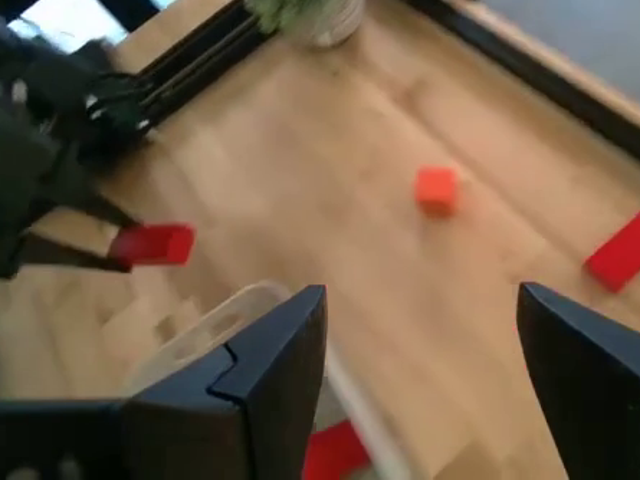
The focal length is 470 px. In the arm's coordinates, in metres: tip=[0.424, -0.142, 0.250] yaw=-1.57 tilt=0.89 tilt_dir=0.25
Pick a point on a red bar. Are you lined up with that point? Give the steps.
Red bar: pixel (629, 247)
Where the gripper would land if lowered vertically: (501, 414)
Offset right in the image ~ 0.104 m
Offset up in the image ~ 0.109 m
Image right, in the arm's axes = (cos(yaw), sin(yaw)) = (cos(-1.57), sin(-1.57)) = (0.001, -1.000)
Image up, in the arm's axes = (-sin(yaw), cos(yaw)) = (1.000, 0.001)
Move = offset right * image right + offset up * image up = 0.104 * (0.001, -1.000) + 0.109 * (1.000, 0.001) = (0.109, -0.104) m
New position = tip + move = (0.424, -0.142) + (0.109, -0.104) = (0.533, -0.246) m
Length of the move = sqrt(0.109**2 + (-0.104)**2) = 0.151 m
Lined up (within 0.02 m)? 0.151 >= 0.02, so no
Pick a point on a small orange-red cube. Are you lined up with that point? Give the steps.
Small orange-red cube: pixel (439, 188)
Where the gripper would land if lowered vertically: (501, 414)
Offset right in the image ~ -0.028 m
Offset up in the image ~ 0.167 m
Image right, in the arm's axes = (cos(yaw), sin(yaw)) = (cos(-1.57), sin(-1.57)) = (0.001, -1.000)
Image up, in the arm's axes = (-sin(yaw), cos(yaw)) = (1.000, 0.001)
Move = offset right * image right + offset up * image up = -0.028 * (0.001, -1.000) + 0.167 * (1.000, 0.001) = (0.167, 0.028) m
New position = tip + move = (0.424, -0.142) + (0.167, 0.028) = (0.591, -0.114) m
Length of the move = sqrt(0.167**2 + 0.028**2) = 0.169 m
Lined up (within 0.02 m)? 0.169 >= 0.02, so no
